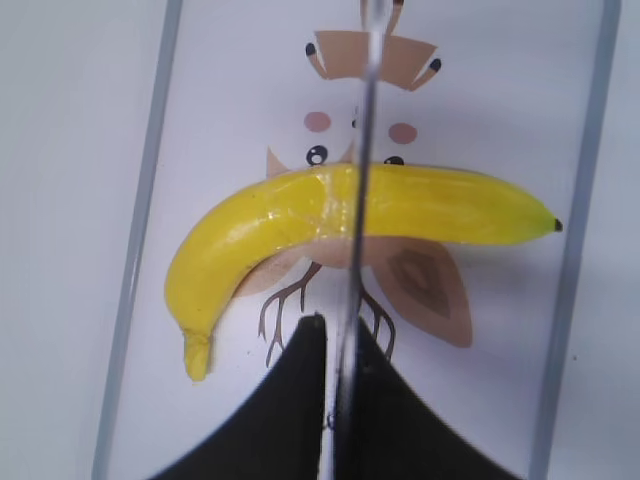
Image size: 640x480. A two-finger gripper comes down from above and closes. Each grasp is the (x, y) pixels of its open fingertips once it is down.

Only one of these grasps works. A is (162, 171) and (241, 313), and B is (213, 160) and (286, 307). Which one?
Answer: B

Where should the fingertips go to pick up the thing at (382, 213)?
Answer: [[292, 151], [346, 269]]

